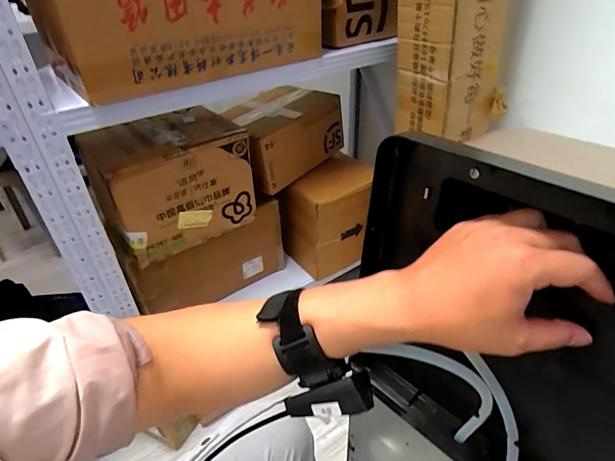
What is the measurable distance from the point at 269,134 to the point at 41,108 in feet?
1.936

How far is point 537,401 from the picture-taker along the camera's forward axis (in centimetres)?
35.7

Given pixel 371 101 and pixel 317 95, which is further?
pixel 371 101

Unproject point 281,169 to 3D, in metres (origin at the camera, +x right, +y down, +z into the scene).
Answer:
(-0.085, -0.201, 1.291)

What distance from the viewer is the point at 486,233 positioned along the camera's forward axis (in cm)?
27.2

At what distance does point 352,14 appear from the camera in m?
1.036

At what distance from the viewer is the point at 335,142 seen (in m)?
1.453

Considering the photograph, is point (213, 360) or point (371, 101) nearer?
point (213, 360)

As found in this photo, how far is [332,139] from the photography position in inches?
55.79

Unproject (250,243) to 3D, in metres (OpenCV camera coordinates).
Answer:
(-0.195, 0.044, 1.325)

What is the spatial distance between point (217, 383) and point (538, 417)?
0.293m

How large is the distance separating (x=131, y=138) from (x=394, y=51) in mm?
830

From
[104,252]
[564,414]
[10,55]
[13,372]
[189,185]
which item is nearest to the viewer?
[13,372]

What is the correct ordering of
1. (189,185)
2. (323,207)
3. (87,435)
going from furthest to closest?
(323,207), (189,185), (87,435)

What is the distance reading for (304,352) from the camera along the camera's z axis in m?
0.294

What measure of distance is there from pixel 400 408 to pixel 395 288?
21.1 centimetres

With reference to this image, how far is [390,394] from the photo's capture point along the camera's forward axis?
435 millimetres

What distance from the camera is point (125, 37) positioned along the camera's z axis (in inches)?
31.99

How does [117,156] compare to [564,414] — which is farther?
[117,156]

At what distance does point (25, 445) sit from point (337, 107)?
137.5cm

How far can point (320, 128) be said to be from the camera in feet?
4.091

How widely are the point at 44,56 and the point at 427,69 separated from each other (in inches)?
43.26

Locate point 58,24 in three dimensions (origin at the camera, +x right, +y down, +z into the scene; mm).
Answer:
(-500, -413, 779)
